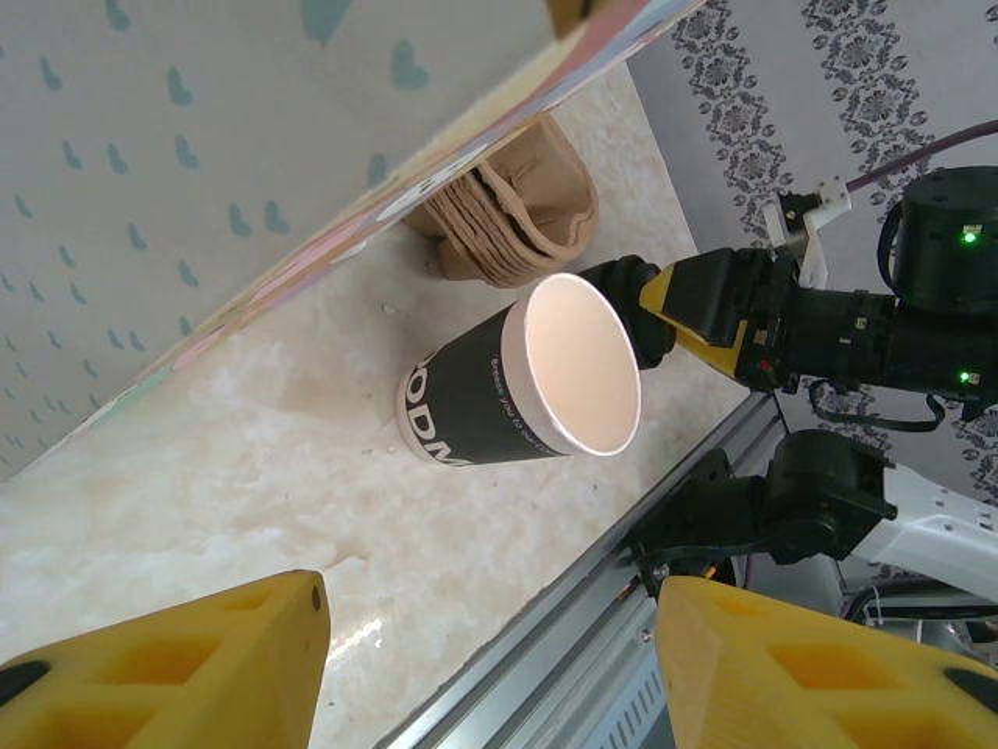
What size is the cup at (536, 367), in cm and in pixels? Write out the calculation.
Real size ≈ 12.2 cm
Edges: (406, 377), (635, 360)
Size in pixels = √((635 − 406)² + (377 − 360)²) = 230 px
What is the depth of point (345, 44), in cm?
4.8
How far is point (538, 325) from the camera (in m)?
0.31
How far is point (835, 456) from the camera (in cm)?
43.9
